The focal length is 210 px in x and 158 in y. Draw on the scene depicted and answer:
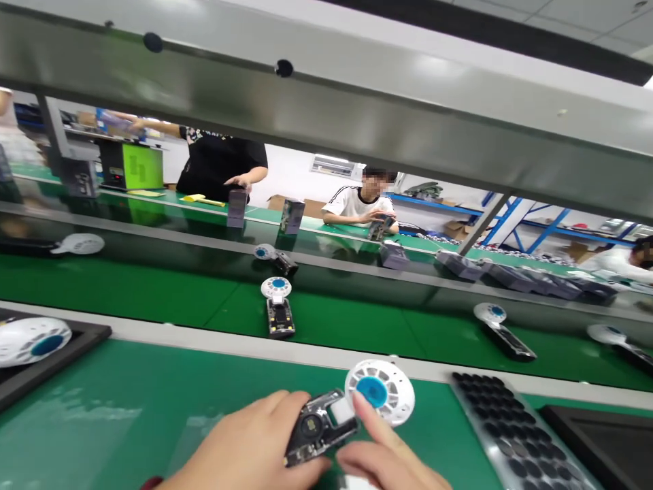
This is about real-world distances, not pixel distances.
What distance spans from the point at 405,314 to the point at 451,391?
0.215m

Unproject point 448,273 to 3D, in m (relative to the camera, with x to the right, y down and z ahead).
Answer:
(0.538, 0.170, 0.949)

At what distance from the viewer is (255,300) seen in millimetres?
453

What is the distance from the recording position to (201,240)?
2.331ft

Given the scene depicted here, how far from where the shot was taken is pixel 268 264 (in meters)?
0.655

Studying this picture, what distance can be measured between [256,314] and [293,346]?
4.39 inches

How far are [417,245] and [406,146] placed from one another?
2.238ft

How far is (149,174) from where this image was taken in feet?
4.011

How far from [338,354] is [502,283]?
91.1 cm

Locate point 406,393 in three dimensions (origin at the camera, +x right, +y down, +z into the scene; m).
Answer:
(0.073, 0.178, 0.193)

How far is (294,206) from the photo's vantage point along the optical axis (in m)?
0.915

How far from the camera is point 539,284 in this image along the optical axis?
89.1 centimetres

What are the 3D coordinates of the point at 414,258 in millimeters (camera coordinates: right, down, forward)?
(454, 90, 1104)

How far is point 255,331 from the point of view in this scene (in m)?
0.373

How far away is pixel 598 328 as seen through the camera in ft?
1.979

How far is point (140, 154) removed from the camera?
1122mm
